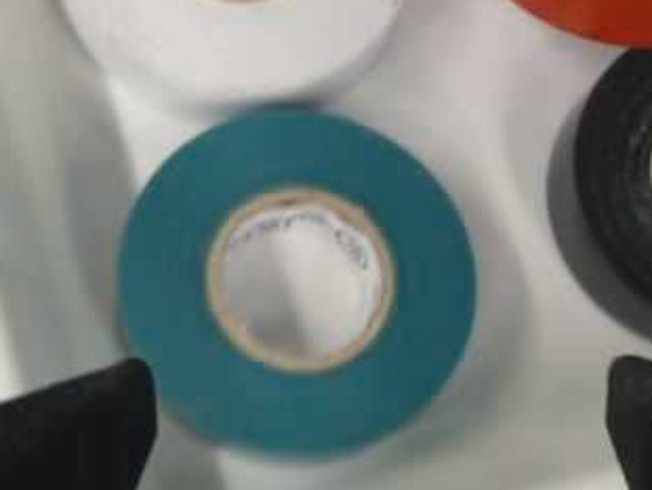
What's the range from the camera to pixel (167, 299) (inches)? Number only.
10.6
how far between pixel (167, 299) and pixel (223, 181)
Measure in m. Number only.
0.027
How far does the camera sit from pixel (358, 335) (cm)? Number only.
27.5
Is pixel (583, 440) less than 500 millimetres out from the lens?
yep
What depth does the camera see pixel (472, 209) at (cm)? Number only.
30.3
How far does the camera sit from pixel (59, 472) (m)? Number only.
0.124
